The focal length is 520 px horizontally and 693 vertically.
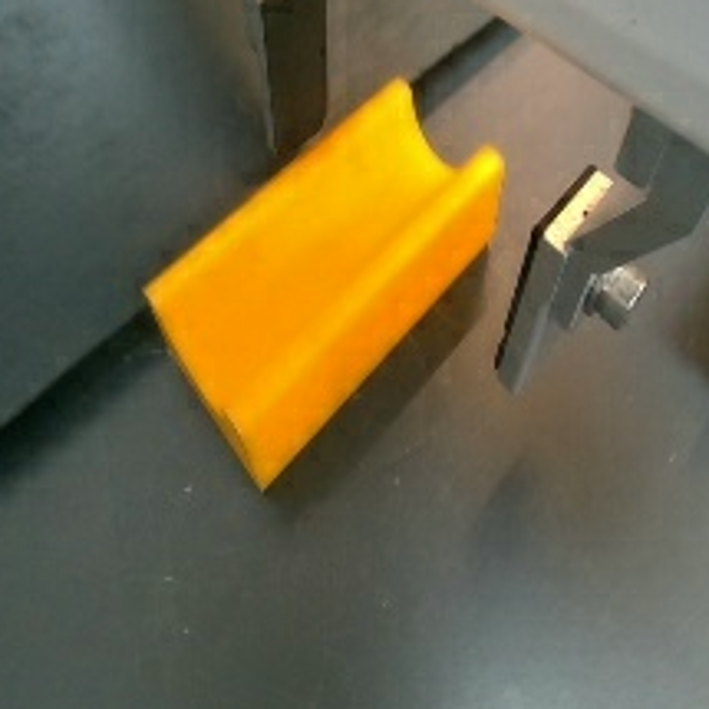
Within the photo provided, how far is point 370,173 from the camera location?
16.7 cm

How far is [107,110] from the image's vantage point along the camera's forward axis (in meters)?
0.156

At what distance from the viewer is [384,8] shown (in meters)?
0.196

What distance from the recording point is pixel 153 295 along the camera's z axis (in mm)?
140

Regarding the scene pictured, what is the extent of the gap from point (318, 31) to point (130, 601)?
124mm

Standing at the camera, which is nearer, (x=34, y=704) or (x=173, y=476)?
(x=34, y=704)

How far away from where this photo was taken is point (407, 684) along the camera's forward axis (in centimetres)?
12.3

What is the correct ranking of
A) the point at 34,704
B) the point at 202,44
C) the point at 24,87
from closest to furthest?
the point at 34,704, the point at 24,87, the point at 202,44

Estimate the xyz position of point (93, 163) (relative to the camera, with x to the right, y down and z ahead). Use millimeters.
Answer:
(-78, -43, 155)

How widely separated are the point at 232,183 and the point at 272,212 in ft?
0.092

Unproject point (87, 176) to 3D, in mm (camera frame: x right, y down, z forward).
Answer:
(-80, -40, 154)

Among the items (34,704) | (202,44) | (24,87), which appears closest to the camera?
(34,704)

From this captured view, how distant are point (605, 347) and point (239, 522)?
0.116m

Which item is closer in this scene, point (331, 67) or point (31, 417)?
point (31, 417)

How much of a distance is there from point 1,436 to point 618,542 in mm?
176

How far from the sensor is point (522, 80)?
0.715ft

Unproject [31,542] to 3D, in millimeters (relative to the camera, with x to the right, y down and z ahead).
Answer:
(-87, 38, 141)

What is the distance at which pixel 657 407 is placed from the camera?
0.149 meters

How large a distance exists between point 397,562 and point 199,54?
0.134 m

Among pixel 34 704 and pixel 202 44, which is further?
pixel 202 44

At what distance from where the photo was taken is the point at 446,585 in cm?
13.2

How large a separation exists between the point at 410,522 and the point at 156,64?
13.1 centimetres

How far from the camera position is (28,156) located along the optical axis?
14.7cm
